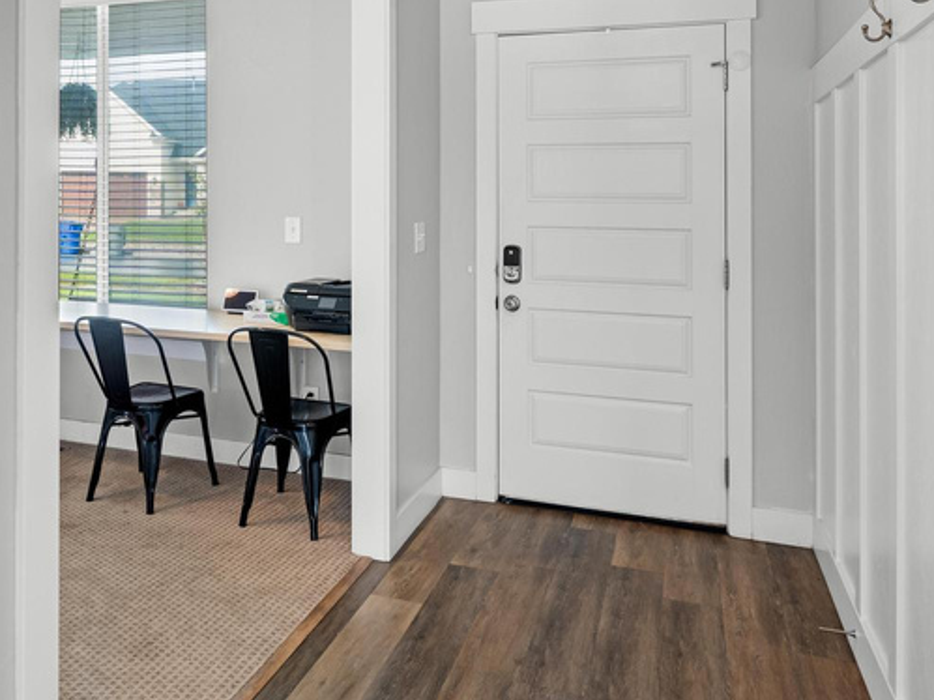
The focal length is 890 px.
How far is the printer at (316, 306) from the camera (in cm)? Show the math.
Edge pixels: (284, 305), (351, 305)
Actual size ≈ 27.9 cm
Size in the image = 351 - 284 = 67 px
Depth = focal length × actual size / size in the image = 890 × 27.9 / 67 = 370.6 cm
